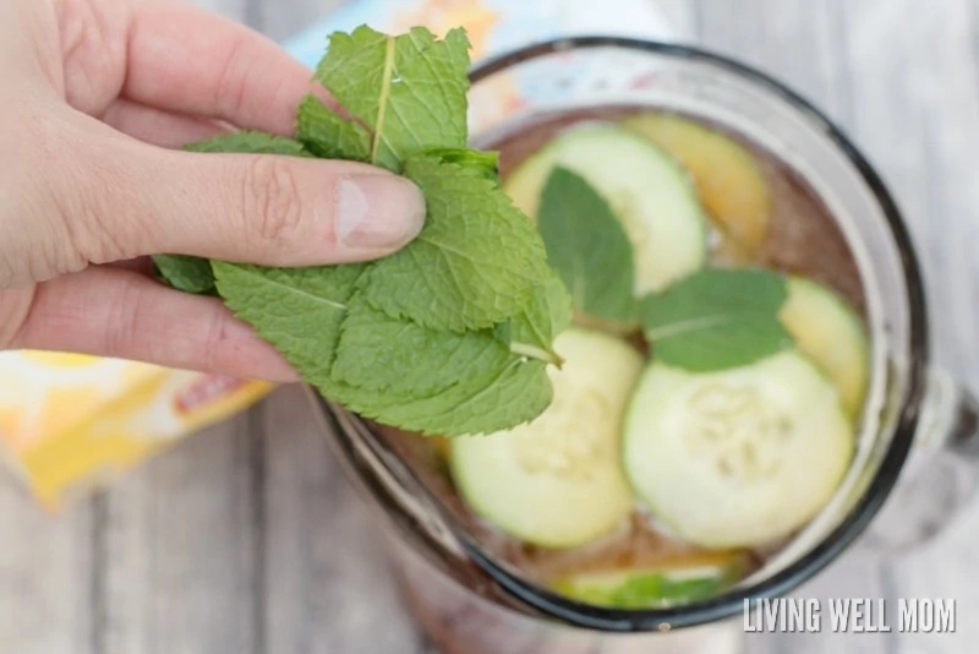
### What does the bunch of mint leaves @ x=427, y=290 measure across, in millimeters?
69 mm

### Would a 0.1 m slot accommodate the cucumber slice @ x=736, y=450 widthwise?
yes

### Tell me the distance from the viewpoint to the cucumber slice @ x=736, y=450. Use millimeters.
258 mm

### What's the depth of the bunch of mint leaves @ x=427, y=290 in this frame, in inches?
9.2 in

